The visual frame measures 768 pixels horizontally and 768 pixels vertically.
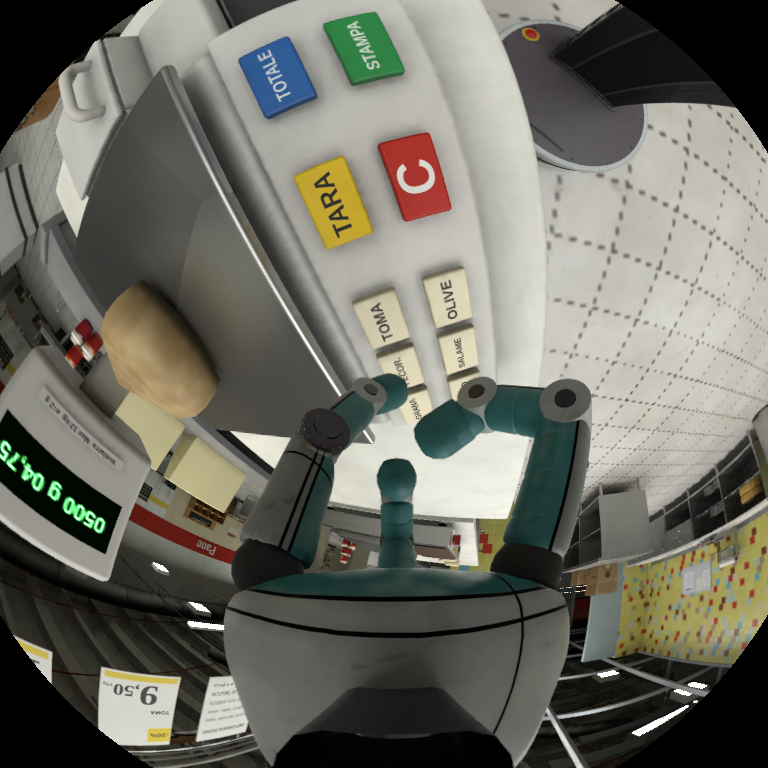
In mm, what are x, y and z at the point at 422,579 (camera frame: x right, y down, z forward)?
(5, 27, 30)

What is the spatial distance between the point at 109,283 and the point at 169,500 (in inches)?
441.53

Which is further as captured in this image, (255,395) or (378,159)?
(255,395)

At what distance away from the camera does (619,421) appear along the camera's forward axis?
1435mm

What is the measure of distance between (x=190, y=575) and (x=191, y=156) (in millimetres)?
12993

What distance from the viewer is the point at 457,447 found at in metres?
0.081

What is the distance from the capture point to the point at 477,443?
0.399 meters

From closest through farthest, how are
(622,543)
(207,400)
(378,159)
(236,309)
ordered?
(378,159) < (236,309) < (207,400) < (622,543)

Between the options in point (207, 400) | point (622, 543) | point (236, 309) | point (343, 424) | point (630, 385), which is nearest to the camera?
point (343, 424)

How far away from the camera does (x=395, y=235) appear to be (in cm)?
14.7

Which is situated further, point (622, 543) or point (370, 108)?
point (622, 543)

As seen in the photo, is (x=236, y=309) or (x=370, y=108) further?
(x=236, y=309)

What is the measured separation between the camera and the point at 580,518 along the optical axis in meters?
2.493

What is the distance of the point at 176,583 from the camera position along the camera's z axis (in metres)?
6.235

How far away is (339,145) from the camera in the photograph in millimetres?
105

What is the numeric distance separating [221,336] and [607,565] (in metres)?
3.879

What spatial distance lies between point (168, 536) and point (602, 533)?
1206.0 centimetres

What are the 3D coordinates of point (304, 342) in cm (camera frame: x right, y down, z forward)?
(-5.2, -2.7, 16.9)

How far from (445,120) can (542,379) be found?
1.557 meters

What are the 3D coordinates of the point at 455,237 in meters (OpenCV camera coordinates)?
(0.045, -0.093, 0.150)

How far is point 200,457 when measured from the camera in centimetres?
82.1

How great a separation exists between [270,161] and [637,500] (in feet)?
11.511

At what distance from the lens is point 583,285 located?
0.908m
